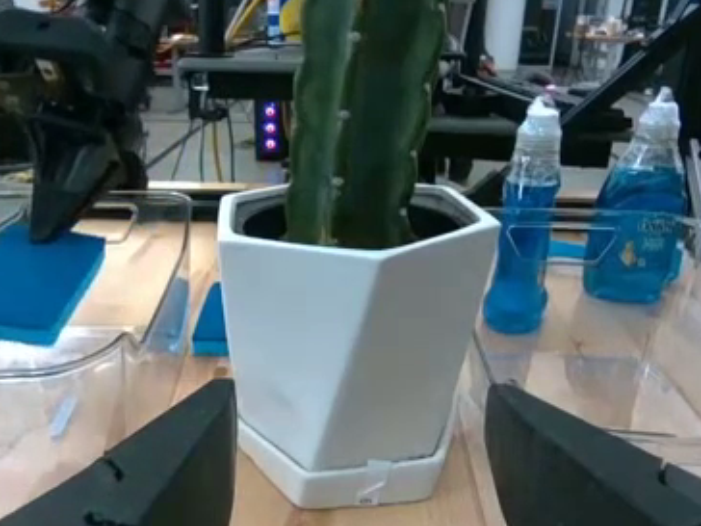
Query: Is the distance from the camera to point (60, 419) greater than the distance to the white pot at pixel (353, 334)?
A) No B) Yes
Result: B
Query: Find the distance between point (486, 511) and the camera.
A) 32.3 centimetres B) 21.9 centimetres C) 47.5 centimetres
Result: A
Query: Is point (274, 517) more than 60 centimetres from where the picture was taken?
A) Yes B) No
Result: B
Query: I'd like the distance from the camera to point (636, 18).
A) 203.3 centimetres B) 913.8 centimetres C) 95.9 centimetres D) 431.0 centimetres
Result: D
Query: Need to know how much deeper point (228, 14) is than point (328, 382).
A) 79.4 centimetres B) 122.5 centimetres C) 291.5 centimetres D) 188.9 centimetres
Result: A
